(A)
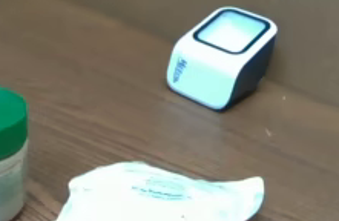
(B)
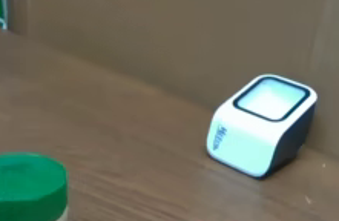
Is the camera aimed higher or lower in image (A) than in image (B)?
lower
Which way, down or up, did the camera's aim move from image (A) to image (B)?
up
